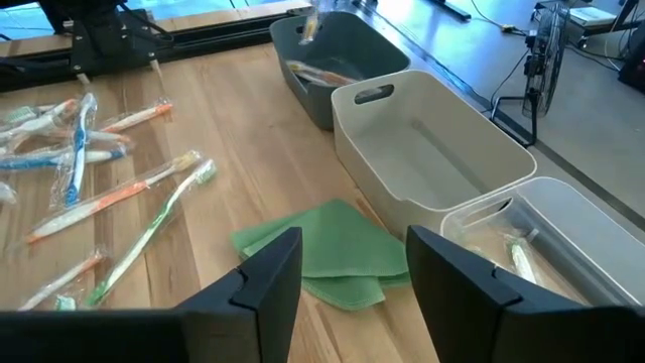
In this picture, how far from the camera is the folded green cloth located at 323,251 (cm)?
31.1 cm.
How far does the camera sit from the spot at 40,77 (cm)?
48.7 cm.
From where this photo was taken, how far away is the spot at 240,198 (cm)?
36.6 cm.
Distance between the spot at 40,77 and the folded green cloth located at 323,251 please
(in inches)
20.4 in.
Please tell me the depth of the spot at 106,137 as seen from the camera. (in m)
0.396 m.
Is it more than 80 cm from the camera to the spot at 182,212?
Nope.
